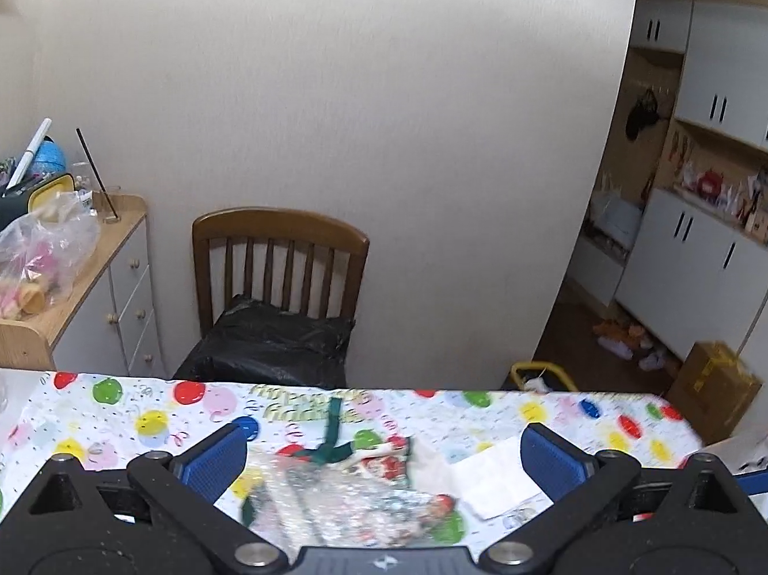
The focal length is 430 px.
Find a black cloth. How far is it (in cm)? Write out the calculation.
Pixel: (259, 342)
Opposite edges: (203, 337), (348, 345)
Apparent span = √((348 − 203)² + (345 − 337)²) = 145 px
Actual span ≈ 37.2 cm
Distance = focal length × actual span ÷ apparent span = 430 × 37.2 ÷ 145 = 110.3 cm
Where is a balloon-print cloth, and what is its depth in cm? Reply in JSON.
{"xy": [92, 417], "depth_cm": 42.8}
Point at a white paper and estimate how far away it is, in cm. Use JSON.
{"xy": [492, 482], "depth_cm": 46.7}
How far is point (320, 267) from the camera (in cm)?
112.8
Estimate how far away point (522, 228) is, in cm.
125.6
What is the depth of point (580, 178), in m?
1.20
